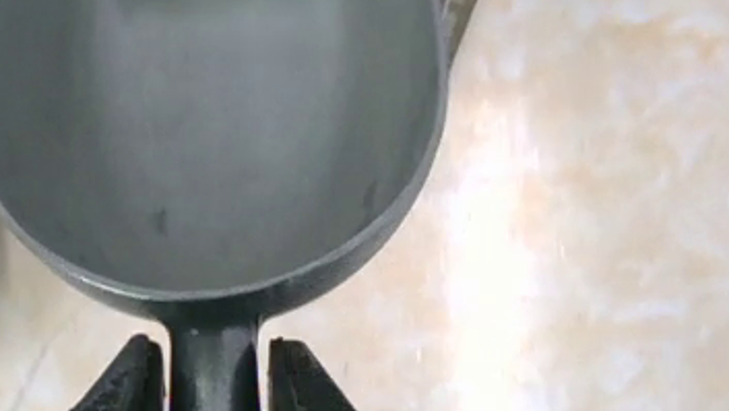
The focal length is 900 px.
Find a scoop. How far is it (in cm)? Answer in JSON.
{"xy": [207, 75], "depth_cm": 16.1}
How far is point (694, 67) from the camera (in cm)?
39.6
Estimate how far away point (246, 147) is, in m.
0.16
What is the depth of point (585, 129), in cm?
40.3
